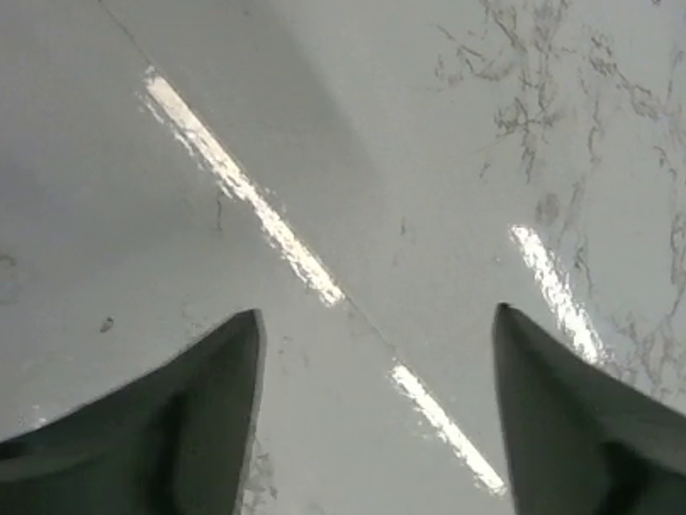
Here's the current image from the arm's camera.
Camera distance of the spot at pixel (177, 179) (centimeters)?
About 17.3 centimeters.
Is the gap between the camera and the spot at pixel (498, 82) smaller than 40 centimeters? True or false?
True.
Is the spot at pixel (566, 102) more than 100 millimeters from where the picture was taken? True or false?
True.
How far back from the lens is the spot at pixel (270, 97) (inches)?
About 7.1 inches.
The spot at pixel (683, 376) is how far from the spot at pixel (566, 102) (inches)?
About 6.9 inches.
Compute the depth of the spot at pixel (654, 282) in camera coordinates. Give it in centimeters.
About 29.8 centimeters.
